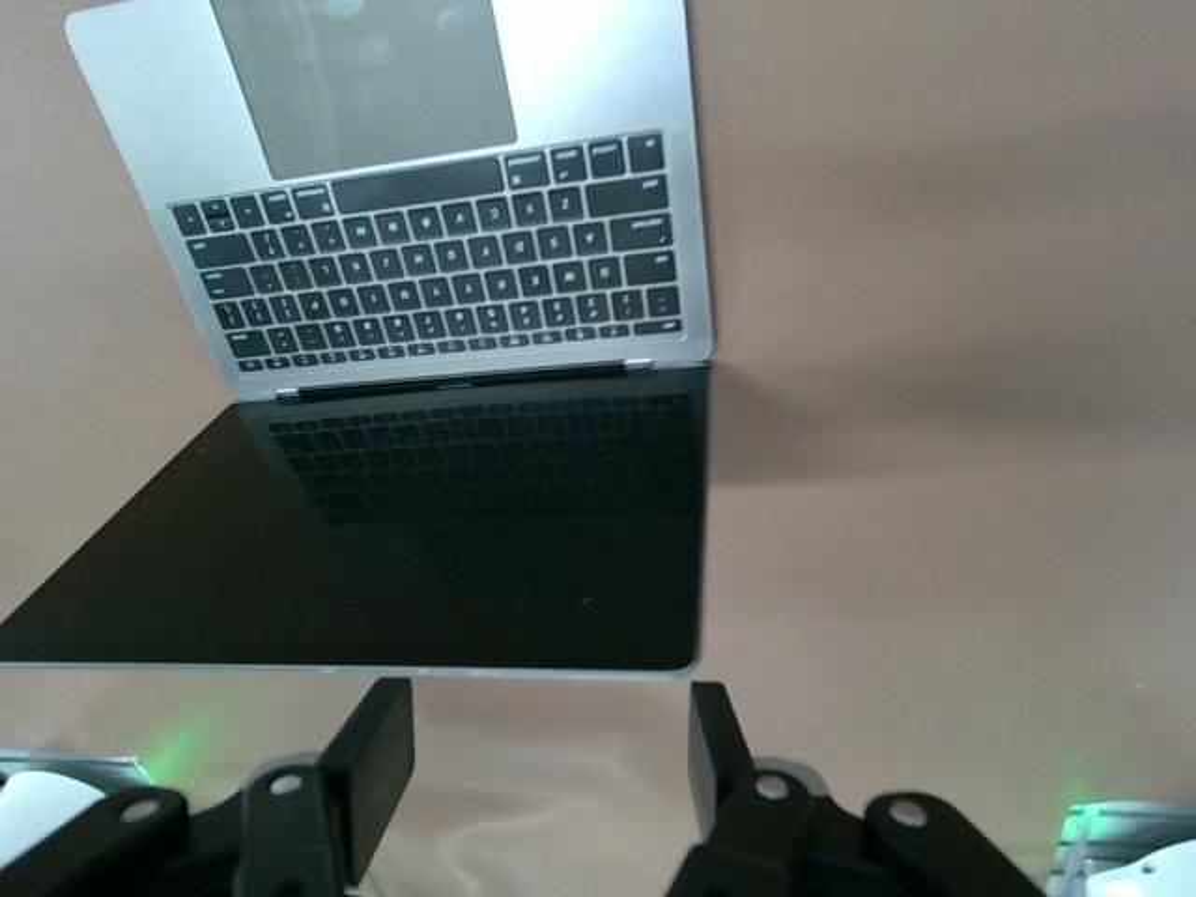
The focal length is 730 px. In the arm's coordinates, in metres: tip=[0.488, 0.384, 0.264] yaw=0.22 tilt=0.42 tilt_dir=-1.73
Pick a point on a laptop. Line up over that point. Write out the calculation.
Laptop: at (397, 191)
Where the gripper would land: (657, 329)
Offset right in the picture ≈ -0.136 m
Offset up in the picture ≈ 0.069 m
Picture right, in the arm's axes = (cos(yaw), sin(yaw)) = (cos(0.22), sin(0.22)) = (0.976, 0.218)
Picture up, in the arm's axes = (-sin(yaw), cos(yaw)) = (-0.218, 0.976)
Move = offset right × picture right + offset up × picture up = -0.136 × (0.976, 0.218) + 0.069 × (-0.218, 0.976) = (-0.148, 0.038) m
Target = tip + move = (0.488, 0.384) + (-0.148, 0.038) = (0.340, 0.422) m
Distance to move = √((-0.148)² + 0.038²) = 0.153 m
Lined up before the move (within 0.02 m)? 0.153 ≥ 0.02, so no
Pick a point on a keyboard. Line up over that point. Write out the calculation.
Keyboard: at (529, 247)
Where the gripper would land: (657, 329)
Offset right in the picture ≈ -0.068 m
Offset up in the picture ≈ 0.042 m
Picture right, in the arm's axes = (cos(yaw), sin(yaw)) = (cos(0.22), sin(0.22)) = (0.976, 0.218)
Picture up, in the arm's axes = (-sin(yaw), cos(yaw)) = (-0.218, 0.976)
Move = offset right × picture right + offset up × picture up = -0.068 × (0.976, 0.218) + 0.042 × (-0.218, 0.976) = (-0.076, 0.026) m
Target = tip + move = (0.488, 0.384) + (-0.076, 0.026) = (0.412, 0.410) m
Distance to move = √((-0.076)² + 0.026²) = 0.080 m
Lined up before the move (within 0.02 m)? 0.080 ≥ 0.02, so no
